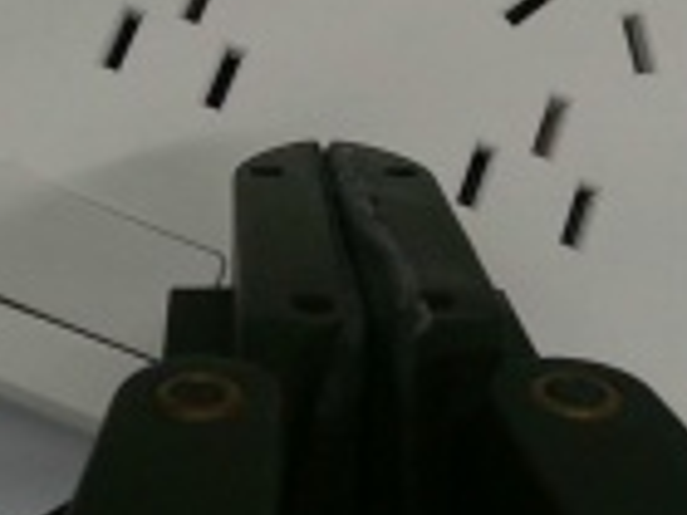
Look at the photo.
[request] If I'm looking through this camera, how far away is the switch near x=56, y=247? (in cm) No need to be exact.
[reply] roughly 12 centimeters
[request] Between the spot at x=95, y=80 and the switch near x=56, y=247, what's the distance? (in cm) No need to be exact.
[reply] roughly 2 centimeters
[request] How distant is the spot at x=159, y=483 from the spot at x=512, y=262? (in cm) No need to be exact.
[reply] roughly 7 centimeters
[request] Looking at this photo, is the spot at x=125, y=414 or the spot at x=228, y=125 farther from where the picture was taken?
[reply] the spot at x=228, y=125
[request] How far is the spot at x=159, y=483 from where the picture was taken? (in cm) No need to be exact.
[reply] roughly 7 centimeters
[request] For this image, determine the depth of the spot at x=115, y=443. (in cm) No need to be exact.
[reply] roughly 7 centimeters
